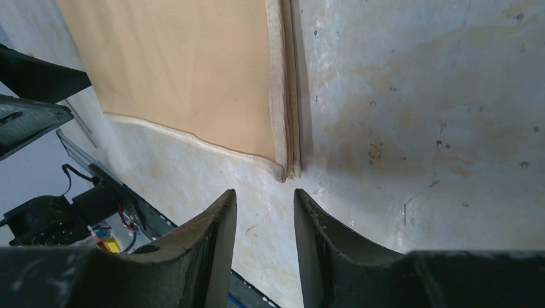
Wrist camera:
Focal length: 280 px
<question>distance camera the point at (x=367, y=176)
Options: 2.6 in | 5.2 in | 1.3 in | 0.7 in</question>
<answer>5.2 in</answer>
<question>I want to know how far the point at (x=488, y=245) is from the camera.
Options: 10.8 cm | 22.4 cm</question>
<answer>10.8 cm</answer>
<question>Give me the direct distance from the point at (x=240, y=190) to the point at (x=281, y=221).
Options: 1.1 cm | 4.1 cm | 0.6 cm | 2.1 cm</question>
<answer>4.1 cm</answer>
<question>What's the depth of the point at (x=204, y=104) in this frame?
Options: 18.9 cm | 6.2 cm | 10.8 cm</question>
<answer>18.9 cm</answer>
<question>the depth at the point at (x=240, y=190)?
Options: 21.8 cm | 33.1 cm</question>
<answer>21.8 cm</answer>
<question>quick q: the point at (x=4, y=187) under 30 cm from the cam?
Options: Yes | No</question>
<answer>No</answer>
